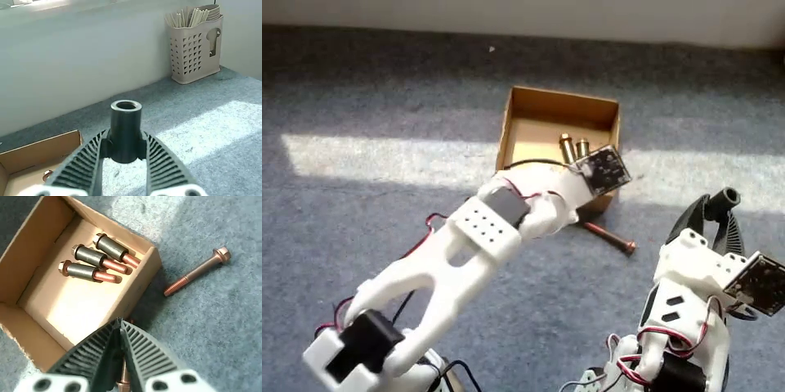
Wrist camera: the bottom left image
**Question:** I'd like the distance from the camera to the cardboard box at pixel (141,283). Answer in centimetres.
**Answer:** That's 18.7 cm.

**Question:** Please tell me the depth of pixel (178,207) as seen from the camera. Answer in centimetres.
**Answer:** That's 21.7 cm.

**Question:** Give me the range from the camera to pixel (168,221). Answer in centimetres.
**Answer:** 21.8 cm, roughly.

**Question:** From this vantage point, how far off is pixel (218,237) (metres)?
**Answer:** I'd say 0.198 m.

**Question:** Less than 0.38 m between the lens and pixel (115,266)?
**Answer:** Yes

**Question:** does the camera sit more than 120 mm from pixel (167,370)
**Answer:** No

